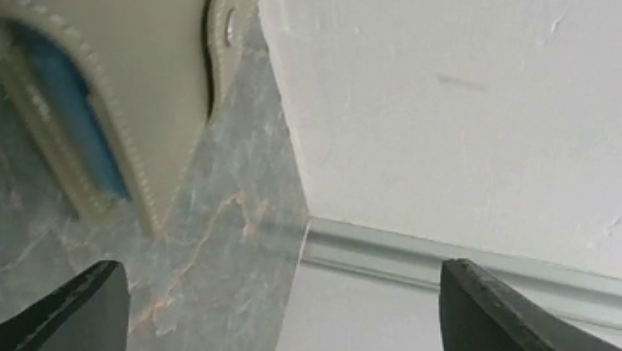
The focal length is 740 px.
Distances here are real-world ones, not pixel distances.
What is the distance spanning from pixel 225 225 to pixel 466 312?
7.15 inches

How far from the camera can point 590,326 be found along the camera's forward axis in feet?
1.561

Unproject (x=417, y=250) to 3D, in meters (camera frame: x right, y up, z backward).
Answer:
(0.070, -0.050, -0.490)

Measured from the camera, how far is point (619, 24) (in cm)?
25.1

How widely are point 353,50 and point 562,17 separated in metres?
0.084

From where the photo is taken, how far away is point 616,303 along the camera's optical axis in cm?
47.1

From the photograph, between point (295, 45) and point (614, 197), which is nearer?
point (295, 45)

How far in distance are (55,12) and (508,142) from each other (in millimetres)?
259

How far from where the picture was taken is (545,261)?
1.552ft

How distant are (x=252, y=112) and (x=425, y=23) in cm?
7.9

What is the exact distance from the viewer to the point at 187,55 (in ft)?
0.565

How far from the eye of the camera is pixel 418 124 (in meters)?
0.348

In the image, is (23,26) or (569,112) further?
(569,112)

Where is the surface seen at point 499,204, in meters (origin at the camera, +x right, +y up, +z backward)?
(0.103, -0.016, -0.411)

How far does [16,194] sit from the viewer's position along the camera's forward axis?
147 millimetres

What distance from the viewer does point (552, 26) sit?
26.0 cm

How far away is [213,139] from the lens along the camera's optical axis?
263mm

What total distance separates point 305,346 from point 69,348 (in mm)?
393

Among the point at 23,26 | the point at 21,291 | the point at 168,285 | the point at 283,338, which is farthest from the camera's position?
the point at 283,338

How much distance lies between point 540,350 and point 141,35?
97 mm

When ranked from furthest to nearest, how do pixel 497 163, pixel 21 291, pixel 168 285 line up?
pixel 497 163, pixel 168 285, pixel 21 291

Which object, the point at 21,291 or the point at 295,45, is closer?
the point at 21,291

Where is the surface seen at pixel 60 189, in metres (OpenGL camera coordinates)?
(-0.056, -0.003, -0.164)
